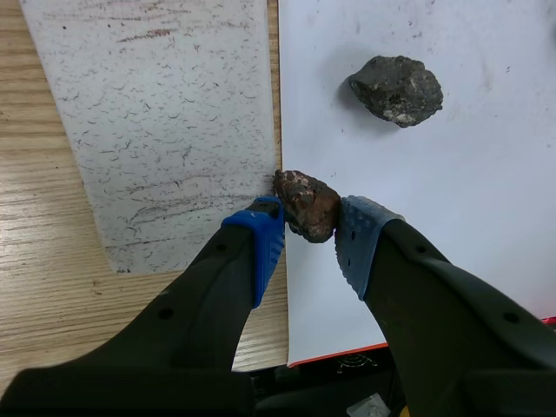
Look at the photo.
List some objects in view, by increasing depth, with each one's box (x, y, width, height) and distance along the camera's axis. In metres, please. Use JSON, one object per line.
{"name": "white speckled tile", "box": [21, 0, 254, 273], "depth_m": 0.099}
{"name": "dark gray rock", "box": [348, 56, 95, 72], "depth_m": 0.101}
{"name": "white paper sheet", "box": [280, 0, 276, 364], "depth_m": 0.143}

